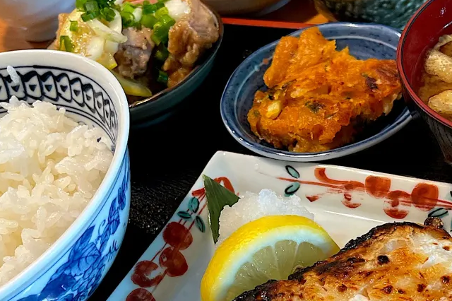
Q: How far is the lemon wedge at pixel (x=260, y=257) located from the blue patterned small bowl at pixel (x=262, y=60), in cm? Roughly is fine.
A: 13 centimeters
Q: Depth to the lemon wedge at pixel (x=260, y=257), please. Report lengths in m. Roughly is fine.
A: 0.35 meters
